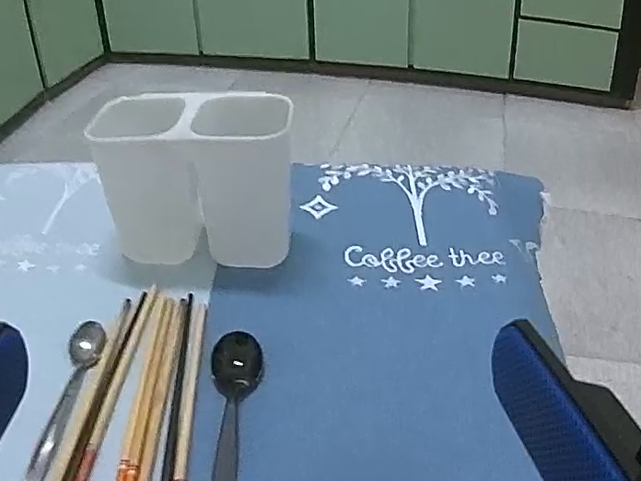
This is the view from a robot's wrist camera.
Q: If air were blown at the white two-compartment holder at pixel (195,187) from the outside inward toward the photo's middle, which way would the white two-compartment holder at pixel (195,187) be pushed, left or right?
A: Right.
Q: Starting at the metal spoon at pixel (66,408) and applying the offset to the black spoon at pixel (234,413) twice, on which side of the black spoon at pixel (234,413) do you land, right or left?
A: Right.
